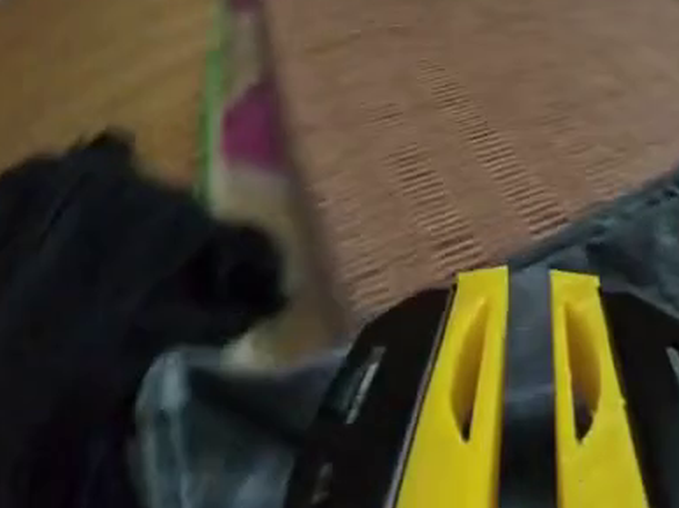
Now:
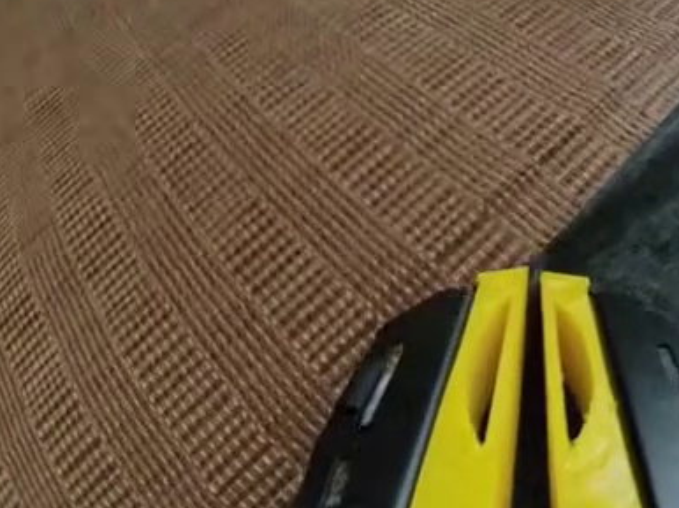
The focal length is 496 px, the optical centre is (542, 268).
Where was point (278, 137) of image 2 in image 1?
[595, 90]
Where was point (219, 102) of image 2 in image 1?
[556, 66]
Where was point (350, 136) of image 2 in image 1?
[635, 99]
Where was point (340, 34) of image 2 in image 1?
[624, 55]
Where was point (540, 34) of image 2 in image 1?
out of view
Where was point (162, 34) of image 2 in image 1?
[507, 24]
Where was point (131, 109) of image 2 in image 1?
[494, 54]
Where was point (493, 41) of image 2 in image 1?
out of view
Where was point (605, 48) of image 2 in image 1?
out of view
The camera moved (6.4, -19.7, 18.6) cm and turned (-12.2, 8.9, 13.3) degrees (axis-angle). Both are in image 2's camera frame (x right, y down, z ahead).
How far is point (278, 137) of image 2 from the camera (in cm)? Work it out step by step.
Match in image 1: (595, 90)
Lens distortion: too large to triangulate
Depth by eye ~ 22.3 cm
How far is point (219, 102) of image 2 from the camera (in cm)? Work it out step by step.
Match in image 1: (556, 66)
Lens distortion: too large to triangulate
Depth by eye ~ 23.0 cm
